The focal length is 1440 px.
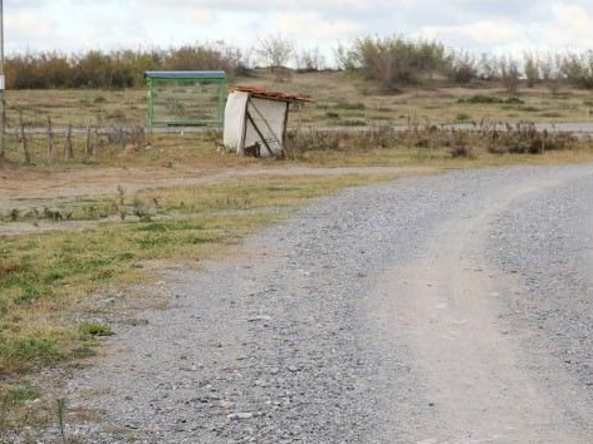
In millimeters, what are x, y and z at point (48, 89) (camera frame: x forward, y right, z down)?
(55287, -9625, -5146)

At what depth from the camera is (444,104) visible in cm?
5358

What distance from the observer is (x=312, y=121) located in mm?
45341

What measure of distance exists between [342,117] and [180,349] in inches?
1480

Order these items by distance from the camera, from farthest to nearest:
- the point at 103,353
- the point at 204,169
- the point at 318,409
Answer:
the point at 204,169
the point at 103,353
the point at 318,409

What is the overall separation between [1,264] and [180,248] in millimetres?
2112

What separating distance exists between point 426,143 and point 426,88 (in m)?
25.4

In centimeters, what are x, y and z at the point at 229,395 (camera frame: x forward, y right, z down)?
(815, -38, 99)

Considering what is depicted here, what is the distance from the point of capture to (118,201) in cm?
2128

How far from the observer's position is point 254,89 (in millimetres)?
30833

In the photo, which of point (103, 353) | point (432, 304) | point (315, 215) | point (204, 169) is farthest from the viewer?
point (204, 169)

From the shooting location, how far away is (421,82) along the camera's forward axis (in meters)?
59.4

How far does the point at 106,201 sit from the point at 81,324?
11.3 metres

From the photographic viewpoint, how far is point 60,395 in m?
7.93

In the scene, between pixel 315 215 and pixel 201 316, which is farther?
pixel 315 215

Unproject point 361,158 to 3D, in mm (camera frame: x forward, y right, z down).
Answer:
(31040, 1381, -1364)

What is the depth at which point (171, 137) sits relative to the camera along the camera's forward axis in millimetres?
35158

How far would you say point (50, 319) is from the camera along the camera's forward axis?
10338mm

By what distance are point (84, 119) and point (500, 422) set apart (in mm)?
36950

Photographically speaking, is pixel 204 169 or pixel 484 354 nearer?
pixel 484 354

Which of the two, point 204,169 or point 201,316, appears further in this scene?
point 204,169

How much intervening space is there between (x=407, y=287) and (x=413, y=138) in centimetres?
2222

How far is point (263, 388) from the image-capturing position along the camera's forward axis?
8.33 m
